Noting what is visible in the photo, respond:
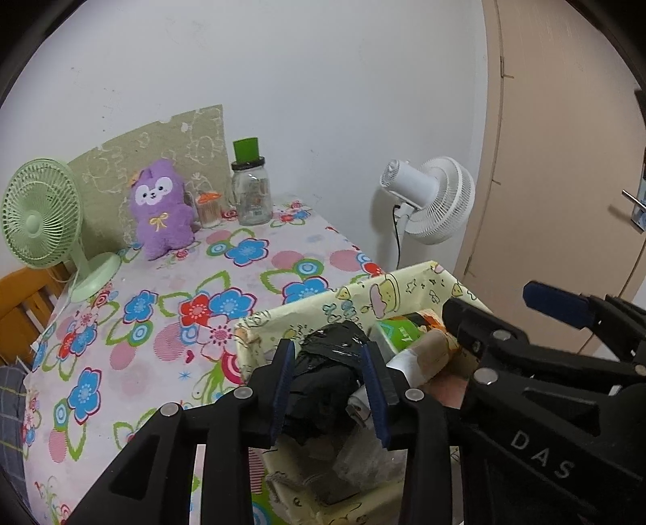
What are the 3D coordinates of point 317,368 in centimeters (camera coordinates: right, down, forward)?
(-0.5, 5.3, 14.6)

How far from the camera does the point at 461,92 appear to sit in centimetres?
66.9

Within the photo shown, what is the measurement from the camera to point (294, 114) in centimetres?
53.2

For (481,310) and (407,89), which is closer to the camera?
(481,310)

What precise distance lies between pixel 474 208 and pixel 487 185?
144mm

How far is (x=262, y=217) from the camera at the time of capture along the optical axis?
509mm

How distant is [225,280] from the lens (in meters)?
0.373

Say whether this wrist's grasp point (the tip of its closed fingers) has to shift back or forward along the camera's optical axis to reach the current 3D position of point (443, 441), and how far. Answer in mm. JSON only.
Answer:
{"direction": "back", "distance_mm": 77}

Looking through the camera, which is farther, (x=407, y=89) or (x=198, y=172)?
(x=407, y=89)

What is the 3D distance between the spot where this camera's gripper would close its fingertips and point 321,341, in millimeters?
38

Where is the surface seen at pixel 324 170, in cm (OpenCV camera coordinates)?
(-0.3, -32.4, 66.9)

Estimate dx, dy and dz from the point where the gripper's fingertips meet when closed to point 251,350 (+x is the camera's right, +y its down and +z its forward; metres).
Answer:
(-0.053, 0.014, 0.037)

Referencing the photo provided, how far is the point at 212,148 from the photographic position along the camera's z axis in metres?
0.494

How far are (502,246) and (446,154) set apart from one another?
1.635ft

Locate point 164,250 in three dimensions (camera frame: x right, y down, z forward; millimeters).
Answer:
(-337, -67, 438)

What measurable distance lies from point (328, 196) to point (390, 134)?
301 mm

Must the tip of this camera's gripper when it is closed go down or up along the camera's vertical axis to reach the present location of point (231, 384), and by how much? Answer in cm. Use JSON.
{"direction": "down", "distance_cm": 7.4}

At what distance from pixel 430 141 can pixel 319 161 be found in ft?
1.505

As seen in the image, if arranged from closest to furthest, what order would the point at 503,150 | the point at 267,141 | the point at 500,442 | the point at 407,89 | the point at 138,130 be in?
the point at 500,442
the point at 138,130
the point at 267,141
the point at 407,89
the point at 503,150

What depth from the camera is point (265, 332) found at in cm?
18.6

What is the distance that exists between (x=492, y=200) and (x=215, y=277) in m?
1.133

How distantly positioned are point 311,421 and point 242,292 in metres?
0.264

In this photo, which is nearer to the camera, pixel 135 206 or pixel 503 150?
pixel 135 206

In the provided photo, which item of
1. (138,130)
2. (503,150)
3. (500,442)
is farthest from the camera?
(503,150)

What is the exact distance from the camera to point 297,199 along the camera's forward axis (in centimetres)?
62.5

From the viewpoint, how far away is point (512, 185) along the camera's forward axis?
0.776 metres

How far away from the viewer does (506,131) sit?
0.682m
